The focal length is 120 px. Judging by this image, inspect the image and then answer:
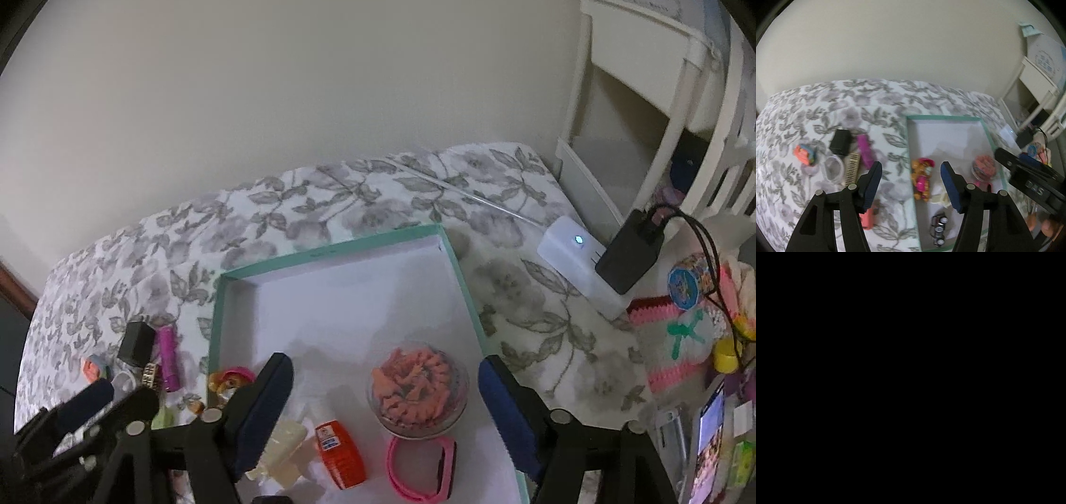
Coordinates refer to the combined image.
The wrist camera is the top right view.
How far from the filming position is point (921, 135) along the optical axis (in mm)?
276

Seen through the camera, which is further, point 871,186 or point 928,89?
point 928,89

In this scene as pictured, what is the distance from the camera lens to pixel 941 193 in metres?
0.209

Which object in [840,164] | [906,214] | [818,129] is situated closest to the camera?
[906,214]

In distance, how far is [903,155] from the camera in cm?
24.8

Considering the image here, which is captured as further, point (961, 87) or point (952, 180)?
point (961, 87)

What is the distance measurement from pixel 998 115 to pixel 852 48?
0.594 meters

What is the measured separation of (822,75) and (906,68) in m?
0.345

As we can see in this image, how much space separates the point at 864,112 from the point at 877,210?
23.3cm

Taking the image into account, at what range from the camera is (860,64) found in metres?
0.344

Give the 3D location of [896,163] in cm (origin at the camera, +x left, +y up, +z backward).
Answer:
(2.7, -6.1, -23.6)

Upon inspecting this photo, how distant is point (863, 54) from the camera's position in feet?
1.027

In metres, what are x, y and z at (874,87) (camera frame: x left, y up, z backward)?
(0.117, 0.147, -0.354)

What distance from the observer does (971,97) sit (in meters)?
0.402

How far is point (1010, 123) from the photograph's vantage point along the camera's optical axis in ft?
1.297

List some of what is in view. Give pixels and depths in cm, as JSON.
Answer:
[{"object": "dark toy car", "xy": [938, 231], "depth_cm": 14.4}, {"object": "floral bedspread", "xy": [814, 108], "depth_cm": 28.2}]

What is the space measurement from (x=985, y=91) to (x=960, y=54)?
0.222 metres

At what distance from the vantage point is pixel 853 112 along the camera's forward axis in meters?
0.288
